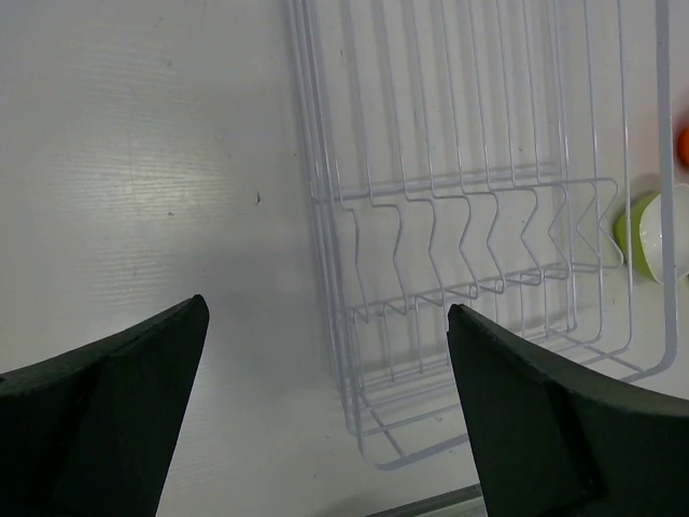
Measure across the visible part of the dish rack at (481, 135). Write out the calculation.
Real span ~ 31.8 cm
Opposite edges: (314, 235), (672, 224)
Span in pixels = sqrt((672 - 314)**2 + (235 - 224)**2) = 358 px
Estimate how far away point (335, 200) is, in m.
0.37
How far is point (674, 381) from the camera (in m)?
0.55
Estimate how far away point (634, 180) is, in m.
0.50
